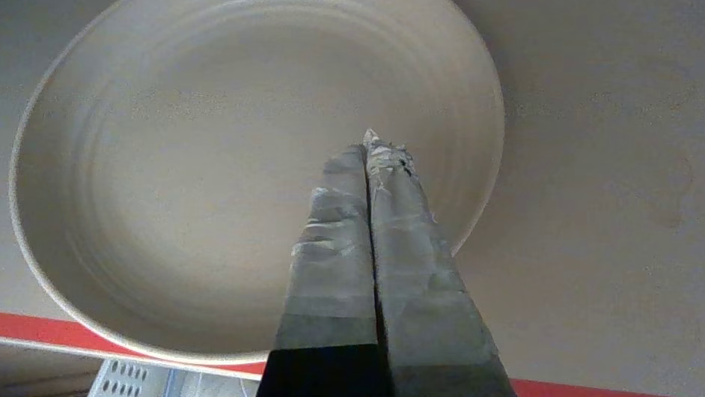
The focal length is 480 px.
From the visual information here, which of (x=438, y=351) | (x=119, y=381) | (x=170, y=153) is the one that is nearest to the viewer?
(x=438, y=351)

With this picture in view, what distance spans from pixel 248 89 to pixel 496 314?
149mm

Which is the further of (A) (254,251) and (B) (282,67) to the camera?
(B) (282,67)

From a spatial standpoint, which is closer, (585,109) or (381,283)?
(381,283)

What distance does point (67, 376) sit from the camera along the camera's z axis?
1.329 feet

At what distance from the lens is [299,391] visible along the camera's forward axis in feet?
0.22

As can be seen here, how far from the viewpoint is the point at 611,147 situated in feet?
0.68

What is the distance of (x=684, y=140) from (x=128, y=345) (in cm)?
22.9

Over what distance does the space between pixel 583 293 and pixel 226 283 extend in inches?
5.28

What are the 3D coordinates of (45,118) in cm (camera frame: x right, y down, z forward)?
(-13.8, -3.6, 20.7)

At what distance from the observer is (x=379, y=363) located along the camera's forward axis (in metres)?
0.07

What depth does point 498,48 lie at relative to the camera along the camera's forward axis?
235 mm

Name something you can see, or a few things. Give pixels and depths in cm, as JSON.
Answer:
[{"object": "dish", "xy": [203, 135], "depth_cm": 22.2}]

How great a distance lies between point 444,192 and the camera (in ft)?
0.64

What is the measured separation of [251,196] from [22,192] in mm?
92

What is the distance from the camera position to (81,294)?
0.17m

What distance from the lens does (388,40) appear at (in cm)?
23.4

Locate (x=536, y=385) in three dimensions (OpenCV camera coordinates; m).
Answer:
(0.062, 0.063, 0.169)
